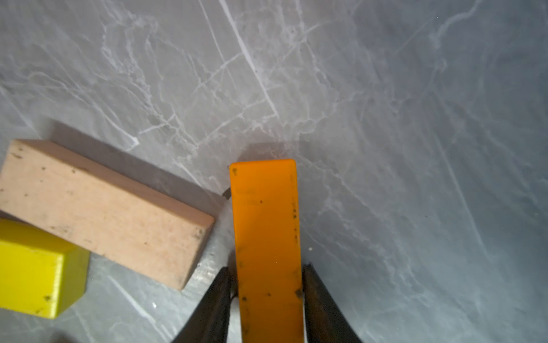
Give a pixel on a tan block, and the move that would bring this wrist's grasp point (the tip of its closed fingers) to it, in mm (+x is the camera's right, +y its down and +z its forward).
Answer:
(103, 213), offset (-74, -32, -10)

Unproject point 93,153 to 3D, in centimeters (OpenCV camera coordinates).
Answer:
(-8.8, -0.6, 9.6)

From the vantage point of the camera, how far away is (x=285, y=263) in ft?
0.27

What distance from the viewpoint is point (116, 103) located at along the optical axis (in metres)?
0.10

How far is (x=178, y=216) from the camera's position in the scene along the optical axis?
0.09 meters

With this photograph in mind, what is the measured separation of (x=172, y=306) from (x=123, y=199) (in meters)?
0.06

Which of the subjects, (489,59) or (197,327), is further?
(489,59)

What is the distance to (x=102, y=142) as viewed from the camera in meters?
0.10

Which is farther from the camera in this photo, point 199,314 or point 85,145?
point 85,145

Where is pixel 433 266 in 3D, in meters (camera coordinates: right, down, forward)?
(0.088, 0.049, 0.102)

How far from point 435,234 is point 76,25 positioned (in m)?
0.21

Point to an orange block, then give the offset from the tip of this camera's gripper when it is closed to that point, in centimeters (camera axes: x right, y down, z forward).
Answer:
(264, 213), offset (-0.2, -3.2, -1.3)

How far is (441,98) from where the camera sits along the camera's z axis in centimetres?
9.7

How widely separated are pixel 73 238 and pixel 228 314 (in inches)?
3.03

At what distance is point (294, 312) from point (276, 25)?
4.89 inches

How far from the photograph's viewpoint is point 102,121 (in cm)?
9.5

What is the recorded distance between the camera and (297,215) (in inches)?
3.26

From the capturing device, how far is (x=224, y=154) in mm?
96

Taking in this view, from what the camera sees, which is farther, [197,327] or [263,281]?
[263,281]
